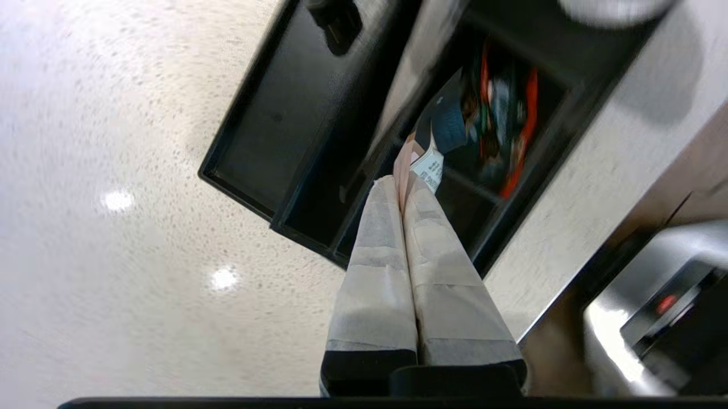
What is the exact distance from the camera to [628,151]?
0.279 metres

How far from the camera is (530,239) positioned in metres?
0.295

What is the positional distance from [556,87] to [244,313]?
12.06 inches

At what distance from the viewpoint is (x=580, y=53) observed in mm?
264

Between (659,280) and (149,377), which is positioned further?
(659,280)

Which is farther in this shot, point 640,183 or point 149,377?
point 149,377

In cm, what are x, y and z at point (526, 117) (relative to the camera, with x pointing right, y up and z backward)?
(9.9, 5.7, -22.4)

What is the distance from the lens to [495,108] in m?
0.224

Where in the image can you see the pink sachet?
(404,162)

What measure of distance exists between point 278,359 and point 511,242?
0.757 feet

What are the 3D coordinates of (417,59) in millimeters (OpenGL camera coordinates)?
(32, 90, -219)

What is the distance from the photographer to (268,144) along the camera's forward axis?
1.015ft

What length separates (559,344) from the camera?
105.8 cm

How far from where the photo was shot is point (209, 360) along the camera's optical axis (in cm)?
35.3

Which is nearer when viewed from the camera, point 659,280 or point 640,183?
point 640,183

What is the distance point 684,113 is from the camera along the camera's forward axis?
271 mm

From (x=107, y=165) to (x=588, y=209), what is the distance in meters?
0.421

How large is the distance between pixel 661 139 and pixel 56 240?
537 millimetres
